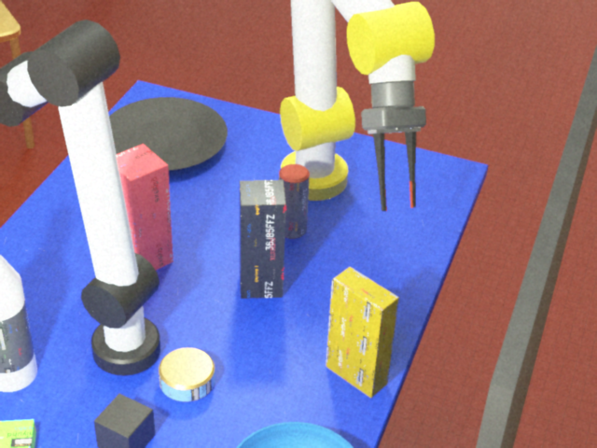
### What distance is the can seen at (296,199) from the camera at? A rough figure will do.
1.8 m.

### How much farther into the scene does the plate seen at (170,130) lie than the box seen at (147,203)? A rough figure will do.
0.4 m.

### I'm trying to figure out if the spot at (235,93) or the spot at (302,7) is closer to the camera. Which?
The spot at (302,7).

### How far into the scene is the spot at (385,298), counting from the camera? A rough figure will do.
1.5 m.

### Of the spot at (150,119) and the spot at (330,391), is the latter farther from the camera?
Nope.

